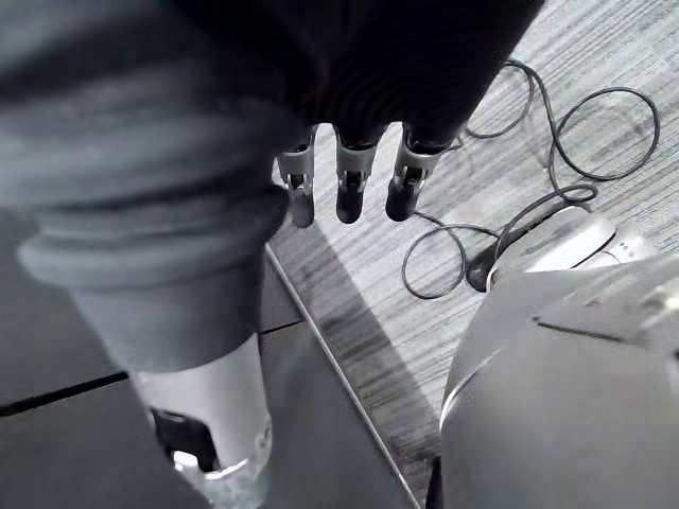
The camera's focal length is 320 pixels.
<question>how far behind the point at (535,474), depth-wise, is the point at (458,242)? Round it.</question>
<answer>approx. 48 cm</answer>
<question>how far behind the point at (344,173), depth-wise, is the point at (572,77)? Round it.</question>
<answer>approx. 34 cm</answer>
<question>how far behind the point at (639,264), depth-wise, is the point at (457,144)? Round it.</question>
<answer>approx. 41 cm</answer>
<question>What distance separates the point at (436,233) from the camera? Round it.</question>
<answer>approx. 59 cm</answer>
